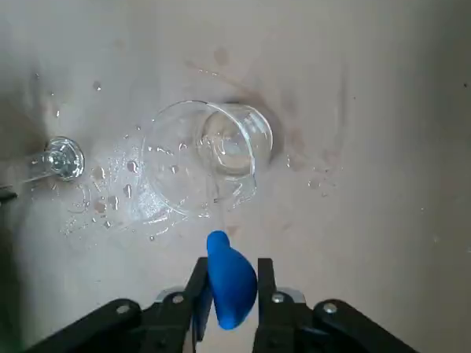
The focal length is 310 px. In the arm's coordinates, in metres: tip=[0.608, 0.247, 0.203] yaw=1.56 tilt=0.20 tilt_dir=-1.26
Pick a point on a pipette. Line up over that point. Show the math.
Pipette: pixel (231, 281)
Spot straight below the gripper: (235, 272)
Gap right in the image ≈ 0.003 m
Gap up in the image ≈ 0.007 m, ignoring height (the point only appears below the landing spot because of the viewpoint)
Image right, in the arm's axes = (cos(yaw), sin(yaw)) = (cos(1.56), sin(1.56)) = (0.011, 1.000)
Image up, in the arm's axes = (-sin(yaw), cos(yaw)) = (-1.000, 0.011)
Move = gap right × image right + gap up × image up = 0.003 × (0.011, 1.000) + 0.007 × (-1.000, 0.011) = (-0.007, 0.003) m
Target = tip + move = (0.608, 0.247) + (-0.007, 0.003) = (0.601, 0.250) m
Length of the move = √((-0.007)² + 0.003²) = 0.008 m
Lined up before the move (within 0.02 m)? 0.008 < 0.02, so yes
